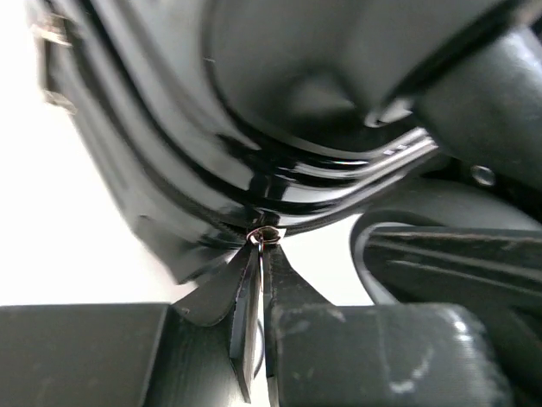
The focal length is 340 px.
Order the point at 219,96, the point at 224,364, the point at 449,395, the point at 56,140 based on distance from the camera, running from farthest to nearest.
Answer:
1. the point at 56,140
2. the point at 219,96
3. the point at 224,364
4. the point at 449,395

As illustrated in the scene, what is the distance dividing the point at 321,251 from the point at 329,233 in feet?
0.068

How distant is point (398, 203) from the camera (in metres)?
0.100

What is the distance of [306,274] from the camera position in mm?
275

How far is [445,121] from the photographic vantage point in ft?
0.226

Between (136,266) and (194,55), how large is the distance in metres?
0.168

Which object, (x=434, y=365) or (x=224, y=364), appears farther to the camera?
(x=224, y=364)

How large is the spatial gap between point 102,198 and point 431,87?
222mm

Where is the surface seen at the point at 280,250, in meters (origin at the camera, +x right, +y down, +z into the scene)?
(0.004, 0.018, 0.128)

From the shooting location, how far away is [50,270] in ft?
0.668

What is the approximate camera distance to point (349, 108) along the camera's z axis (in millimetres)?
92

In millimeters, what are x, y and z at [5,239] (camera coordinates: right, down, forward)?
(-157, 21, 199)

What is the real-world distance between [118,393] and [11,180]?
0.785ft

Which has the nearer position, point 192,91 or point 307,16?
point 307,16

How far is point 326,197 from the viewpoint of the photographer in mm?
134

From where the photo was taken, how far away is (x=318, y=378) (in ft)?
0.096

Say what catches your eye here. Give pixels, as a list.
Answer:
- small metal zipper ring (265, 232)

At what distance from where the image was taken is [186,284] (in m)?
0.232
